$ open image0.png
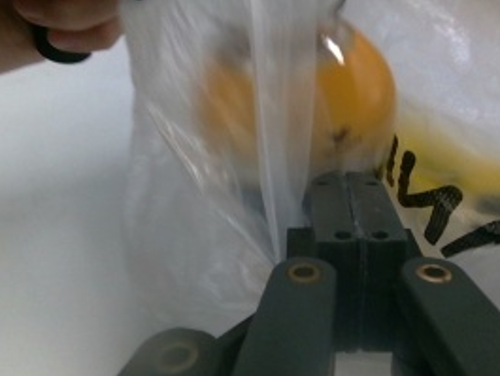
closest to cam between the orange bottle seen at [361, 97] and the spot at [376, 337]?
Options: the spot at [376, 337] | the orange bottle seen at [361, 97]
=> the spot at [376, 337]
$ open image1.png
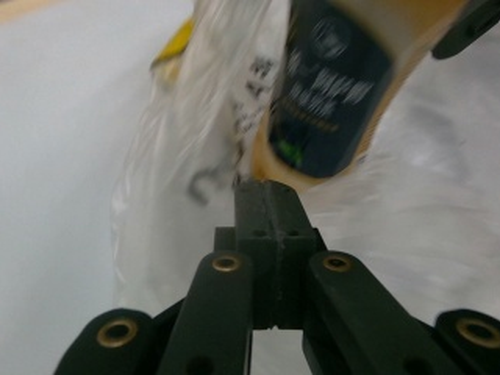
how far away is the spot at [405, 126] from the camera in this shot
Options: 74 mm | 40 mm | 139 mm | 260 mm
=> 260 mm
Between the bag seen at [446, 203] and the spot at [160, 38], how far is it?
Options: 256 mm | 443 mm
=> 256 mm
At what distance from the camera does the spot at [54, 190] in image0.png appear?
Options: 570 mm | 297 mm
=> 297 mm
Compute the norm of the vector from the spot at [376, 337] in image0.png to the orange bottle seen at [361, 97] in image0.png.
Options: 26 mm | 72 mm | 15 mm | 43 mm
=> 72 mm
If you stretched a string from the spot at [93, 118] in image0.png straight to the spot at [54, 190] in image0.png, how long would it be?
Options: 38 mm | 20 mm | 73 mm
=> 73 mm
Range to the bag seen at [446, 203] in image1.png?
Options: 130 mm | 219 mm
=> 219 mm
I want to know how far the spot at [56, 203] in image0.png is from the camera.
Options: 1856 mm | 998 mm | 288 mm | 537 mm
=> 288 mm
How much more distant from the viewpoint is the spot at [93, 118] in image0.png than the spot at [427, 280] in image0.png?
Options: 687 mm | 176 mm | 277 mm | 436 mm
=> 277 mm
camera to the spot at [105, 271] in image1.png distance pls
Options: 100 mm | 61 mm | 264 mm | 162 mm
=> 162 mm
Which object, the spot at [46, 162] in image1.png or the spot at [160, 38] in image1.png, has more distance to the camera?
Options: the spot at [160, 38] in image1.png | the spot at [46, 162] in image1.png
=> the spot at [160, 38] in image1.png
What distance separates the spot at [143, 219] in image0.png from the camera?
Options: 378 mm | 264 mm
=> 264 mm
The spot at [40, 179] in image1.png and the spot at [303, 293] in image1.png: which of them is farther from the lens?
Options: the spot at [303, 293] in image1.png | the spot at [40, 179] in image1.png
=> the spot at [40, 179] in image1.png
